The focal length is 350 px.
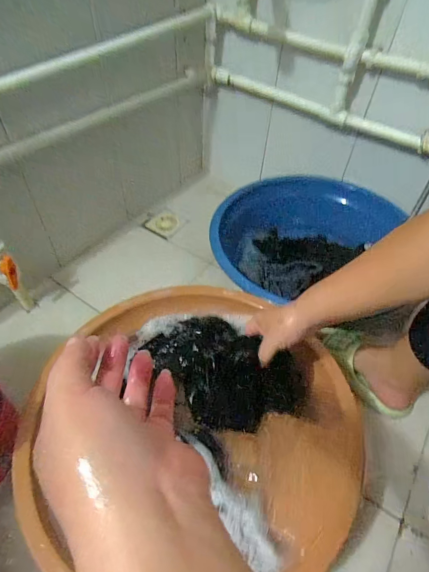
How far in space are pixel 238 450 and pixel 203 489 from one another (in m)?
0.41

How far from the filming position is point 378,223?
0.90 meters

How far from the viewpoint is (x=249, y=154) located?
1.11 meters

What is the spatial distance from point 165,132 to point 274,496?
963 mm

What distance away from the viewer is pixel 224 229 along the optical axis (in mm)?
936

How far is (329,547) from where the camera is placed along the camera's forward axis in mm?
427

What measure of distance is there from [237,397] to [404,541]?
34.3 centimetres

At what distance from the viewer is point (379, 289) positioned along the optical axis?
383mm

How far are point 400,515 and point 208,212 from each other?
3.261ft

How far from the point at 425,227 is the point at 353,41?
22.48 inches

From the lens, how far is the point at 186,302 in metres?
0.68

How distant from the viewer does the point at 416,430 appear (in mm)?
702

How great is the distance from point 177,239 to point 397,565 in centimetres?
84.3

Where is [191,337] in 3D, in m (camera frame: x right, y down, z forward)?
(-0.042, 0.097, 0.649)

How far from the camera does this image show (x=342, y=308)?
41.0 centimetres

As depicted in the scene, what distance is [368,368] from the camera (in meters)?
0.69

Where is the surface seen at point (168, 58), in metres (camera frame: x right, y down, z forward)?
(-0.118, -0.576, 0.878)

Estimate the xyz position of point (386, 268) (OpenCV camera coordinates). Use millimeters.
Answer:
(188, -19, 378)

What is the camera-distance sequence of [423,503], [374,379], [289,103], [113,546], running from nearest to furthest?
[113,546] < [423,503] < [374,379] < [289,103]

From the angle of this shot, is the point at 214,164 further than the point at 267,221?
Yes

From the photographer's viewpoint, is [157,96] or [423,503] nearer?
[423,503]

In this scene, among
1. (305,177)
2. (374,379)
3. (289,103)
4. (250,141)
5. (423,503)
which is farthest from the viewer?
(250,141)

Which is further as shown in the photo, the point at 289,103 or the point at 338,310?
the point at 289,103
